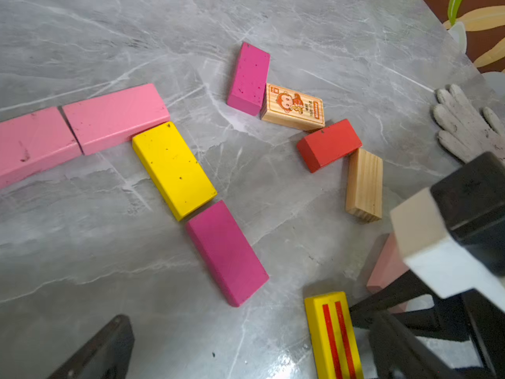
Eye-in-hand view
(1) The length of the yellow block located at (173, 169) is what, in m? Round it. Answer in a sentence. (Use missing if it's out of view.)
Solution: Based on the photo, the length of the yellow block located at (173, 169) is estimated at 0.06 m.
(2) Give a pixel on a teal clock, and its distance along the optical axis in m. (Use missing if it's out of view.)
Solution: missing
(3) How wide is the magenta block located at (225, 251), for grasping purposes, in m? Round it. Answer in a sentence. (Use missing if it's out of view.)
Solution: The physical width of the magenta block located at (225, 251) comes out to 0.03 m.
